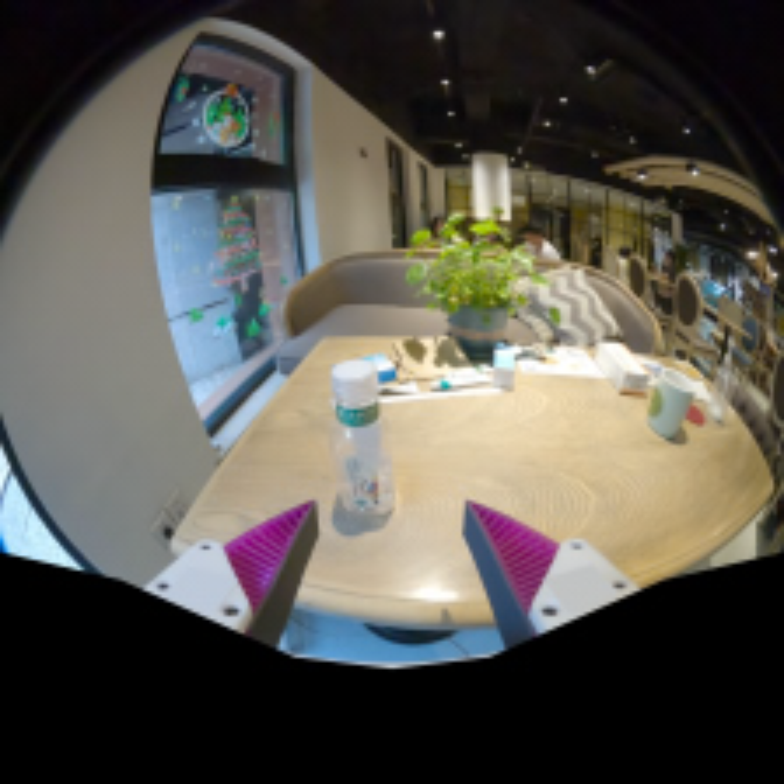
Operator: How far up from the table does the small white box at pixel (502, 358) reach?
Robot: 42mm
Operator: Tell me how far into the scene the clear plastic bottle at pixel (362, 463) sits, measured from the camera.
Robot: 284mm
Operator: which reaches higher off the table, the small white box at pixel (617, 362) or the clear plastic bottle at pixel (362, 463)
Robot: the clear plastic bottle
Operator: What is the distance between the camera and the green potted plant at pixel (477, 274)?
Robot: 542mm
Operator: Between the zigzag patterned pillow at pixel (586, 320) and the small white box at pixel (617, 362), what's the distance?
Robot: 861mm
